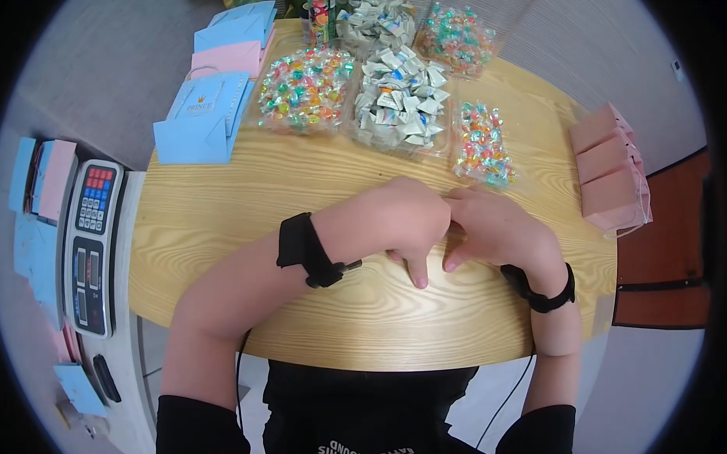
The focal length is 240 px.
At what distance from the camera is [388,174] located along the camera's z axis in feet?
0.98

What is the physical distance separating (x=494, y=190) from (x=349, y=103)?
0.23m

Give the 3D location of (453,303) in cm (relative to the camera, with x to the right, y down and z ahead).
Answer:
(11.5, 9.7, 27.9)

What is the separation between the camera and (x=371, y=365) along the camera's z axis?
10.01 inches

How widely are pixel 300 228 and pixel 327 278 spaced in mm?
48

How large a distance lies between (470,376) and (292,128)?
549 millimetres

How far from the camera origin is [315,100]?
0.25 meters

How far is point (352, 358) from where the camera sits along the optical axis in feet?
0.83

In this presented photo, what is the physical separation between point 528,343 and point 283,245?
379 millimetres

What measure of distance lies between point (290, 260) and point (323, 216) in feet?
0.15

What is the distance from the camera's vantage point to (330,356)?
250 millimetres

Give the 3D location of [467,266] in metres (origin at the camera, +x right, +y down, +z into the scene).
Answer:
(0.136, 0.051, 0.289)

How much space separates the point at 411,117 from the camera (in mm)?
244

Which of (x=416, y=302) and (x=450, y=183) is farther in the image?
(x=450, y=183)

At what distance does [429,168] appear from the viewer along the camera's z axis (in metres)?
0.31

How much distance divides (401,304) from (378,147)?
0.20 metres

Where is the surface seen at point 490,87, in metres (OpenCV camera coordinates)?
(0.235, -0.254, 0.338)

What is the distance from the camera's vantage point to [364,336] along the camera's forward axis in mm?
259

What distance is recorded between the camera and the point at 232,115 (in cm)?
26.3
